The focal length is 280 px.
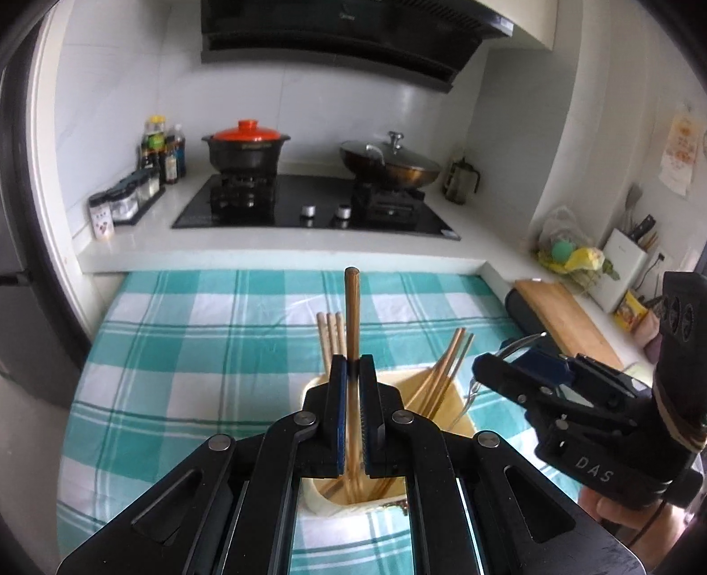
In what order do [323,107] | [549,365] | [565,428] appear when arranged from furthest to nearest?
1. [323,107]
2. [549,365]
3. [565,428]

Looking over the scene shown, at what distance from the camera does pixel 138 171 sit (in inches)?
22.84

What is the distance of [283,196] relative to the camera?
0.755m

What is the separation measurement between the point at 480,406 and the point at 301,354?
306 millimetres

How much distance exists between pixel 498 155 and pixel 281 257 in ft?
2.883

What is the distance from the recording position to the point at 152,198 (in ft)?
2.075

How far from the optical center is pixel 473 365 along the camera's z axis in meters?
0.151

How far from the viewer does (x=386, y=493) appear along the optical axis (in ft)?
0.842

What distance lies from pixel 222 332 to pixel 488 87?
126.2 cm

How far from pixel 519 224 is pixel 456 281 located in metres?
0.389

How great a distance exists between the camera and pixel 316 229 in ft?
2.078

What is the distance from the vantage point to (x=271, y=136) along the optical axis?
2.075 ft

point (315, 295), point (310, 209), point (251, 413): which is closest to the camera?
point (251, 413)

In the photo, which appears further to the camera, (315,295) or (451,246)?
(451,246)

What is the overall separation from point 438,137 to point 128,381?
49.56 inches

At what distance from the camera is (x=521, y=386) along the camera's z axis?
118 mm

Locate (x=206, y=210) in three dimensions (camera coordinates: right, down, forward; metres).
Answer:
(-0.373, -0.198, 0.617)

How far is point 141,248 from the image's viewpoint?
0.463 meters

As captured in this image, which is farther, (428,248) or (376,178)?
(376,178)

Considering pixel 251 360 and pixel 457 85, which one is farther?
pixel 457 85

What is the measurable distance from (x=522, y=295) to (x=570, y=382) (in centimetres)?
49.6

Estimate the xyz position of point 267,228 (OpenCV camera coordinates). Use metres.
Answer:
(-0.195, -0.134, 0.598)

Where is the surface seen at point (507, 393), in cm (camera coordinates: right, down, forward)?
(8.3, 5.6, 12.4)
